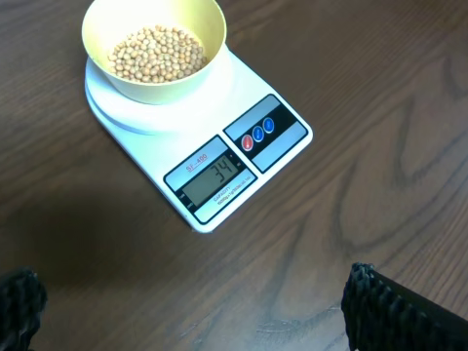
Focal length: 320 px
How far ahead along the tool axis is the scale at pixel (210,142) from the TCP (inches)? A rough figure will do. 8 in ahead.
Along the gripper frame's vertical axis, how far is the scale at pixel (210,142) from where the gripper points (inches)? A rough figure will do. It's 1 in down.
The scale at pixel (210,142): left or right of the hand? The answer is right.
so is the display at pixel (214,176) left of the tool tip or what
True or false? false
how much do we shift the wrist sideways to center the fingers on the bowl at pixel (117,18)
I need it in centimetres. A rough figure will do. From here, 7 cm to the left.
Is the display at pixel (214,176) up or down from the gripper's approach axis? Go down.
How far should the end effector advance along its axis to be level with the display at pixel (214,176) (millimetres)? Roughly 180 mm.
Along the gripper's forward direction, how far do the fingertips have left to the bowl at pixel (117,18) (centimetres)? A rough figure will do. Roughly 25 cm ahead of the tips.
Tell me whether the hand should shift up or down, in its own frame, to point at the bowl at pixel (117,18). Shift up.
